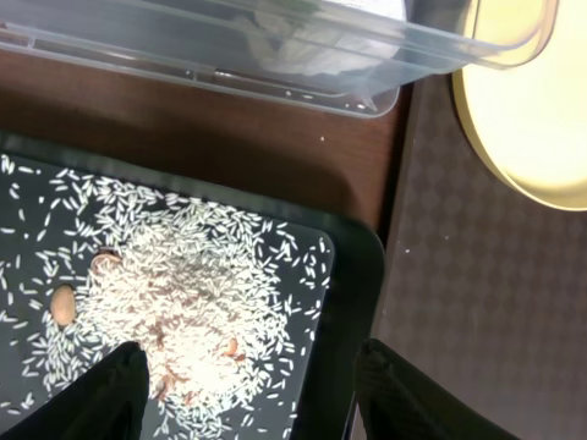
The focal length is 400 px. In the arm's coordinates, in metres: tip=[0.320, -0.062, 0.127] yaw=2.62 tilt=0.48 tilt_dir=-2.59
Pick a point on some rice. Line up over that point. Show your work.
Rice: pixel (185, 291)
Going straight down, the gripper lands at: (188, 273)
Offset right in the picture ≈ -0.002 m
Offset up in the picture ≈ -0.009 m
Picture right, in the arm's axes = (cos(yaw), sin(yaw)) = (cos(2.62), sin(2.62)) = (-0.867, 0.498)
Picture up, in the arm's axes = (-sin(yaw), cos(yaw)) = (-0.498, -0.867)
Move = offset right × picture right + offset up × picture up = -0.002 × (-0.867, 0.498) + (-0.009) × (-0.498, -0.867) = (0.006, 0.007) m
Target = tip + move = (0.320, -0.062) + (0.006, 0.007) = (0.326, -0.055) m
Length of the move = √(0.006² + 0.007²) = 0.009 m
Lined up to begin with (within 0.02 m)? 0.009 < 0.02, so yes
